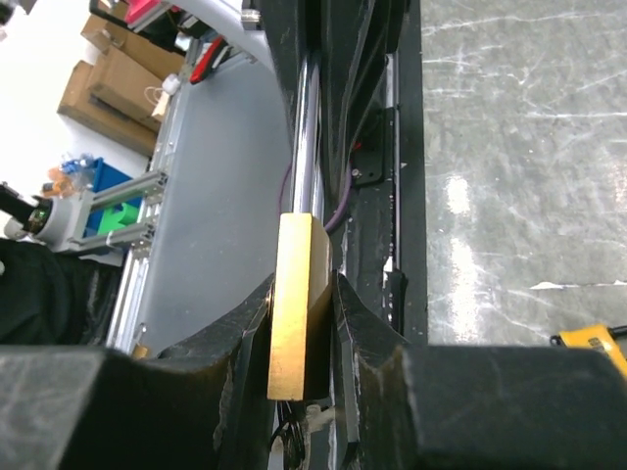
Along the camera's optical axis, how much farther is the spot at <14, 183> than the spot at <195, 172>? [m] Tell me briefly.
About 1.159m further away.

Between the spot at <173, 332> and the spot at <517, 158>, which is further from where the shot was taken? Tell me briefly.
The spot at <173, 332> is deeper.

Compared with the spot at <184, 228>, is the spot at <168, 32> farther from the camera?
Yes.

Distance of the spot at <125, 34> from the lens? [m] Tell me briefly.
About 2.125m.

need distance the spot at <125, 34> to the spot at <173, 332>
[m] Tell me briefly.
Roughly 2.137m in a straight line.

